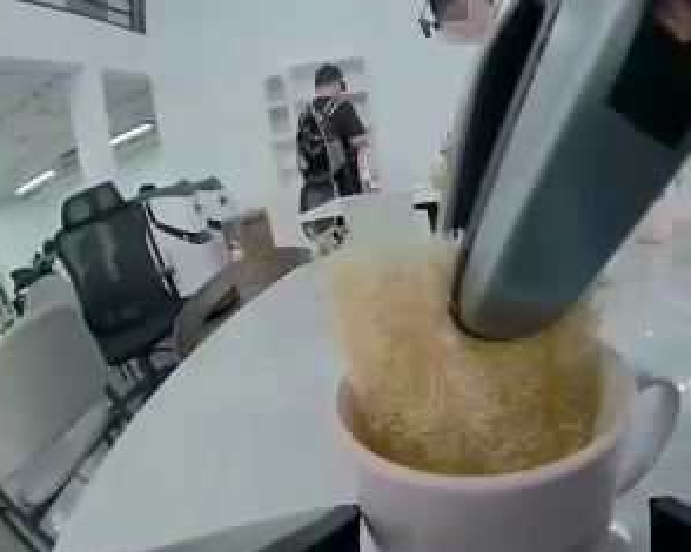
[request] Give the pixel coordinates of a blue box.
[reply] Can't see any blue box.
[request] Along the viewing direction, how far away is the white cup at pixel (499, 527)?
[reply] Approx. 5.8 centimetres.
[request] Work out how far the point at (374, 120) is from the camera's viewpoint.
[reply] Approx. 318.9 centimetres.
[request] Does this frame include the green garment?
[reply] No.
